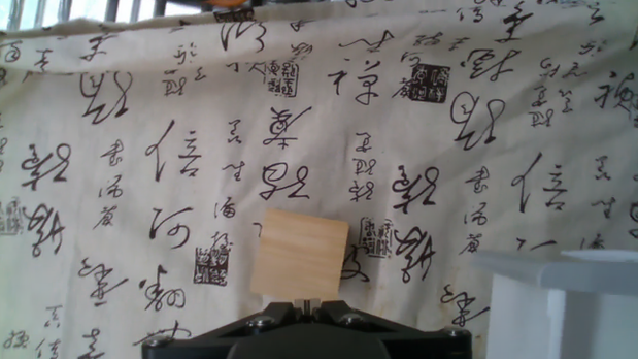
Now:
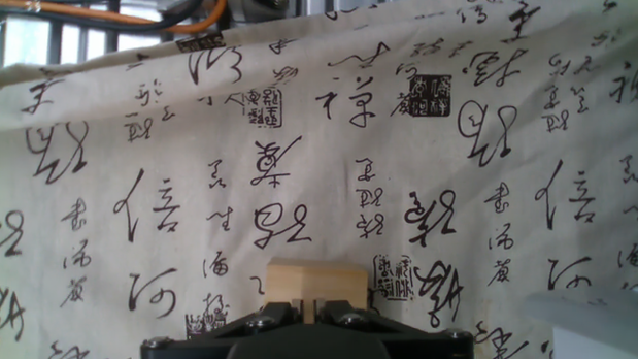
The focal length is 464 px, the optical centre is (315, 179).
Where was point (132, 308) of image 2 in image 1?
[152, 237]
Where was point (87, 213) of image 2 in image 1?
[123, 152]
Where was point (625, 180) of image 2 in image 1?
[597, 177]
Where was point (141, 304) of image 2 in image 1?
[160, 235]
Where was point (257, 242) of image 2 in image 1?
[262, 194]
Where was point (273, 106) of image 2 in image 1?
[290, 78]
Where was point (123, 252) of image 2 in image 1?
[149, 189]
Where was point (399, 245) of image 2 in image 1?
[384, 210]
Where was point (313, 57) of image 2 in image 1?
[327, 37]
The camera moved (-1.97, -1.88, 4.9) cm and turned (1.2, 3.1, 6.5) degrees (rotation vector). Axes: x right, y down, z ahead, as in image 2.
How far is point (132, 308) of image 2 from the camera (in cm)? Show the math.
Match in image 1: (152, 237)
Lens distortion: small
With the camera's turn undone = (152, 237) rotated by (-1.2, -3.1, -6.5) degrees = (131, 268)
Parallax in y = 268 - 308 = -40 px
Pixels from centre = 268 - 179 = 89 px
Depth = (focal length * move down - pixels from centre * move ahead) / parallax = (464 * (-1.88) - 89 * 4.9) / (-40) = (-872.32 - 436.1) / (-40) = -1308.42 / (-40) = 32.7 cm
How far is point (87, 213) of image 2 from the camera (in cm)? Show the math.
Match in image 1: (123, 152)
Lens distortion: small
With the camera's turn undone = (123, 152) rotated by (-1.2, -3.1, -6.5) degrees = (92, 185)
Parallax in y = 185 - 213 = -28 px
Pixels from centre = 185 - 179 = 6 px
Depth = (focal length * move down - pixels from centre * move ahead) / parallax = (464 * (-1.88) - 6 * 4.9) / (-28) = (-872.32 - 29.4) / (-28) = -901.72 / (-28) = 32.2 cm
